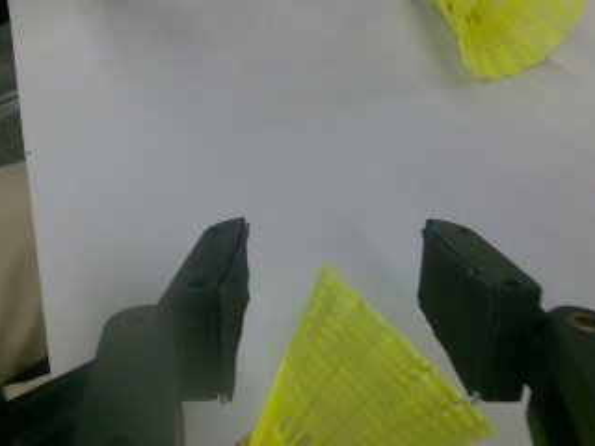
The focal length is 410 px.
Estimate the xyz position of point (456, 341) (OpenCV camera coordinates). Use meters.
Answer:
(0.033, 0.025, 0.084)

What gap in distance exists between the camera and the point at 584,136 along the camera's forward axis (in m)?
0.188

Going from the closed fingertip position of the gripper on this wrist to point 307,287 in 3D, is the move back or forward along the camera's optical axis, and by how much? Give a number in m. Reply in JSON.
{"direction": "forward", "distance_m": 0.052}

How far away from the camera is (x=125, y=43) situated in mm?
253

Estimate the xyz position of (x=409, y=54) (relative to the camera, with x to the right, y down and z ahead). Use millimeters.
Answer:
(63, -94, 224)

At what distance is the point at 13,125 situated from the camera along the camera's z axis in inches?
41.26

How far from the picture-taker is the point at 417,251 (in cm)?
16.7

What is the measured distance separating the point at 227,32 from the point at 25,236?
8.73 inches

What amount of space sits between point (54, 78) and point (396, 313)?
0.782 feet

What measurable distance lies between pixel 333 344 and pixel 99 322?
0.348 feet

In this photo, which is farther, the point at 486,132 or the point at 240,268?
the point at 486,132

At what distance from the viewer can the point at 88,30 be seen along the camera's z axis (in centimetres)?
26.3

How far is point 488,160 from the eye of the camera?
0.187m

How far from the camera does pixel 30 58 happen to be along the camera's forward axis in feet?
0.837

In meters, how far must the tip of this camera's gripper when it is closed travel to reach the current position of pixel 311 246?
0.060

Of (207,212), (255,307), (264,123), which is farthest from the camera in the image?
(264,123)

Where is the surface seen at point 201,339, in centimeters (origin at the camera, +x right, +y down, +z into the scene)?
(-1.8, 2.1, 7.4)

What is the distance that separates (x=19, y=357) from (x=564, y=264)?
14.42 inches

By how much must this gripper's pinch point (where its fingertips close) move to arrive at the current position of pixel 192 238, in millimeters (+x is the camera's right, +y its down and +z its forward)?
(-56, 1, 67)

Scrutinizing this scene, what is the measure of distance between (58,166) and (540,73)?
0.840 ft

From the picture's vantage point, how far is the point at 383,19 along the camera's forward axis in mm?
241

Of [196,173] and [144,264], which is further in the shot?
[196,173]

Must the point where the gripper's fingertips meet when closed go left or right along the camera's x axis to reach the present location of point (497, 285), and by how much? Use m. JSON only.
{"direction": "right", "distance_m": 0.026}

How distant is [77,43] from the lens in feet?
0.846

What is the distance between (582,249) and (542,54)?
4.36 inches

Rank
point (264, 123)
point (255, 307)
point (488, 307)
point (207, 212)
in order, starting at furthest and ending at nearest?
1. point (264, 123)
2. point (207, 212)
3. point (255, 307)
4. point (488, 307)

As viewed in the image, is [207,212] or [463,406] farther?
[207,212]
